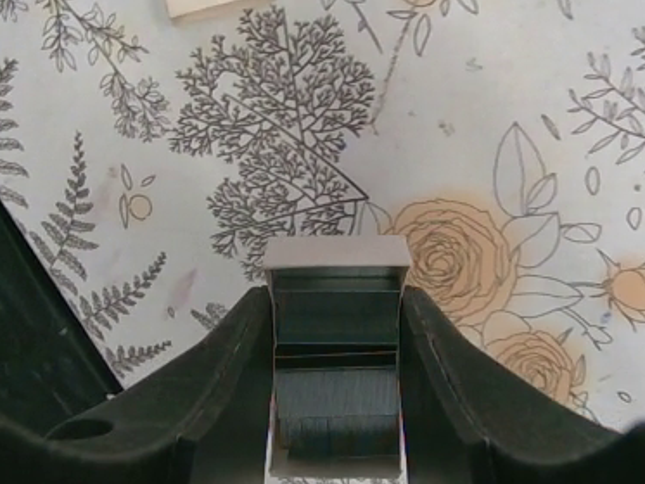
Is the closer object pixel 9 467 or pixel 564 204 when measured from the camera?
pixel 9 467

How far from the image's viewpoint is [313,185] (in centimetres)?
19.5

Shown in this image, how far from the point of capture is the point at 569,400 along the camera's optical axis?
19.9 cm

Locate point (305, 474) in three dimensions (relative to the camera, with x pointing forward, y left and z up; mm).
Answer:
(152, 4, -51)

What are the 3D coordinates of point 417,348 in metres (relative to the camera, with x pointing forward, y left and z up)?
(0.107, -0.015, -0.017)

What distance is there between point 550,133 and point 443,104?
30 mm

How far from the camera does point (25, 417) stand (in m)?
0.231

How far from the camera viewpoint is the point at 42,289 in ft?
0.718

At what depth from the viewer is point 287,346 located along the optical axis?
0.463ft

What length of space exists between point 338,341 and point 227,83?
0.287 feet

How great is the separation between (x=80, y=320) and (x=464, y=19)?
0.146 meters

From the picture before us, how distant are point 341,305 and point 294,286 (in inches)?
0.40

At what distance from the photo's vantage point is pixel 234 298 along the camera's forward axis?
0.678 feet

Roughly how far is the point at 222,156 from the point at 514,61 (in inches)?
3.37

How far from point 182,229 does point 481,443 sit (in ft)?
0.493

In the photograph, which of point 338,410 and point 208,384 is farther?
point 338,410

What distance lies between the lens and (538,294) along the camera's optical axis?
0.192 metres

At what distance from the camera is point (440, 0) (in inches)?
6.97

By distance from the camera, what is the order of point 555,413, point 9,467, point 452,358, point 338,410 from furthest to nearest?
1. point 338,410
2. point 452,358
3. point 555,413
4. point 9,467

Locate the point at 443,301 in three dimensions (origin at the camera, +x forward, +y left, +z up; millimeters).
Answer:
(197, -35, -17)

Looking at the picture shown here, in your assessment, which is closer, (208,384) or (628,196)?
(208,384)

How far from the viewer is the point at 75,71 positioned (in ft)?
0.646

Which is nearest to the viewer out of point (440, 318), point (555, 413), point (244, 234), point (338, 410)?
point (555, 413)
